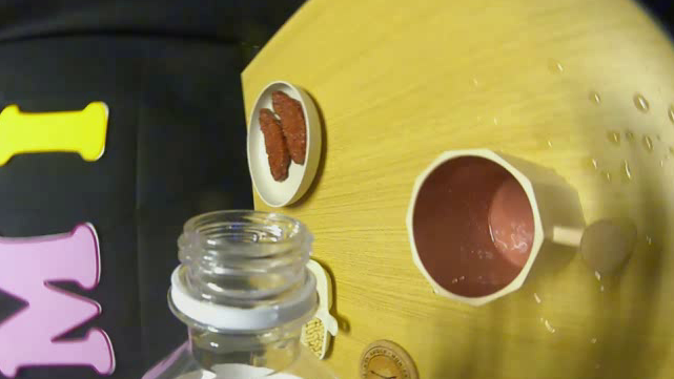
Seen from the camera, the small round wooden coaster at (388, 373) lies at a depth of 31.1 centimeters.
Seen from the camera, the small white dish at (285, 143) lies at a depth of 49.7 centimeters.
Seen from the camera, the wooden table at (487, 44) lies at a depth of 23.5 centimeters.
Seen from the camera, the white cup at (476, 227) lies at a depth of 20.7 centimeters.
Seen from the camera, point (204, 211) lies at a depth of 68.6 centimeters.
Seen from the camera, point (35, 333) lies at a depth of 42.3 centimeters.
